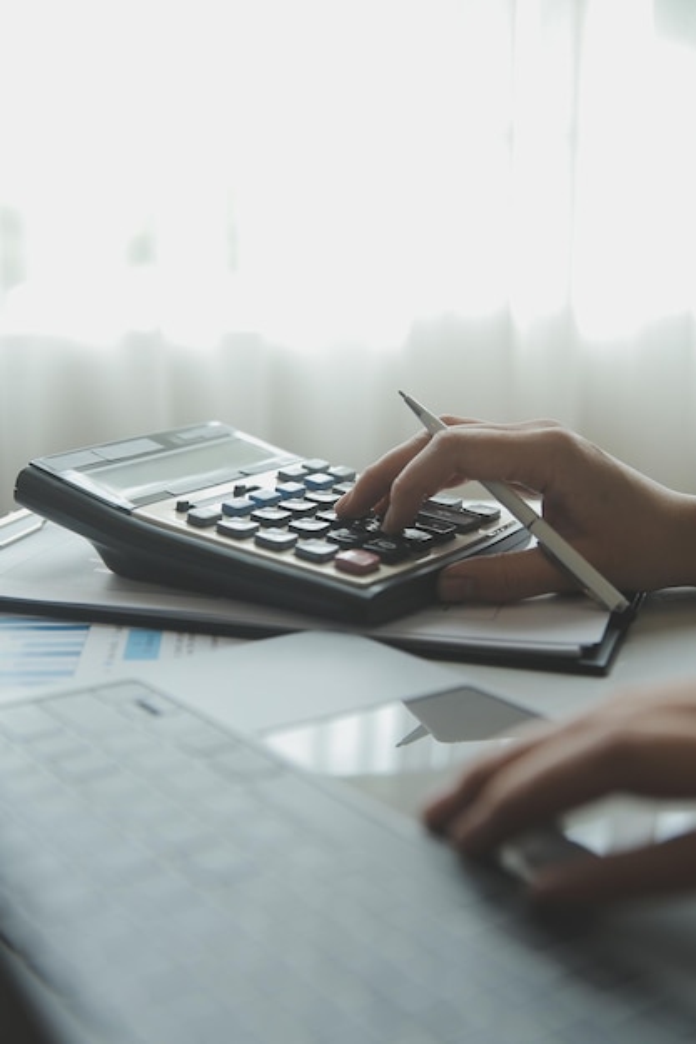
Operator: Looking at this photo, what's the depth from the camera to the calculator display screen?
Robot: 826 mm.
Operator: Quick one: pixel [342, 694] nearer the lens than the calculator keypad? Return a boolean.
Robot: True
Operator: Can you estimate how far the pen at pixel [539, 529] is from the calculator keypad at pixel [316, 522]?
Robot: 87 mm.
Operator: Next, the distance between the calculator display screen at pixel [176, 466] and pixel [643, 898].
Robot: 363 mm.
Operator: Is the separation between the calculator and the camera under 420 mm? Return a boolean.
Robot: False
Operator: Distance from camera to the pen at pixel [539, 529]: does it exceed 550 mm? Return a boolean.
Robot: True
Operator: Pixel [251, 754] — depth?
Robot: 588 mm.
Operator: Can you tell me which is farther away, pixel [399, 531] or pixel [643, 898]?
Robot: Pixel [399, 531].
